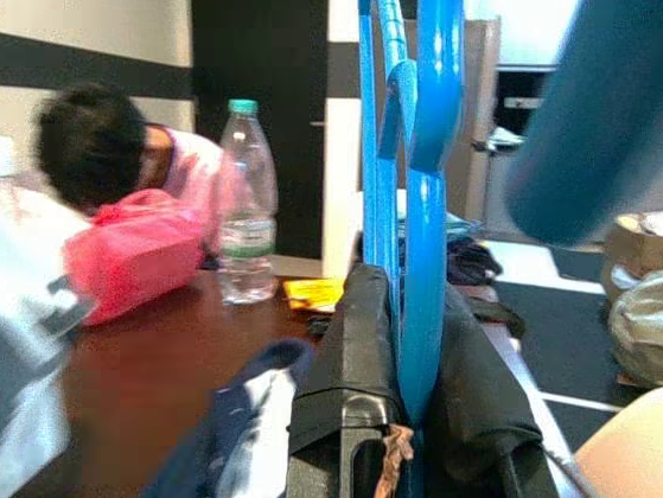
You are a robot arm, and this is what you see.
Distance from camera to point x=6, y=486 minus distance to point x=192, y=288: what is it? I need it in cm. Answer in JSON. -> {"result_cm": -41.3}
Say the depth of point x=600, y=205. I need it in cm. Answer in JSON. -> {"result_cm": 7.3}
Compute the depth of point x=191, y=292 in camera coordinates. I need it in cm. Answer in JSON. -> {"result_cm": 66.1}
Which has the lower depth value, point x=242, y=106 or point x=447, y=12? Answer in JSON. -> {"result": "point x=447, y=12"}
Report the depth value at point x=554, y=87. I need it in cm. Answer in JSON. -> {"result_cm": 6.6}
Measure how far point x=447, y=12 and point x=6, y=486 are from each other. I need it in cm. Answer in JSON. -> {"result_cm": 32.0}
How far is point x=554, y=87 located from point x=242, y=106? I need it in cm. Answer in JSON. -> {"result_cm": 55.7}
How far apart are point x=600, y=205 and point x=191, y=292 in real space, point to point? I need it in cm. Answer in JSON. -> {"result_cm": 63.6}
